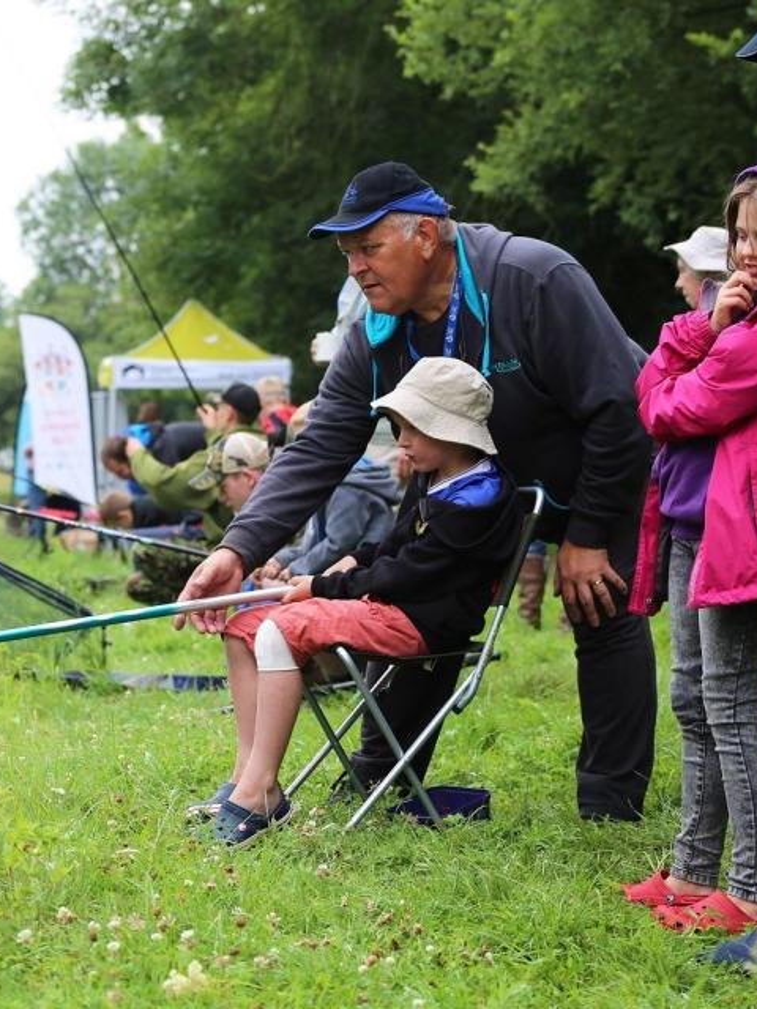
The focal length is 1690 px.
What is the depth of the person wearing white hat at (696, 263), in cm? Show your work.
Endpoints: (701, 225), (701, 309)
Real span ≈ 27.7 cm
Apparent span = 309 − 225 = 84 px
Distance from the camera = focal length × real span / apparent span = 1690 × 27.7 / 84 = 557.3 cm
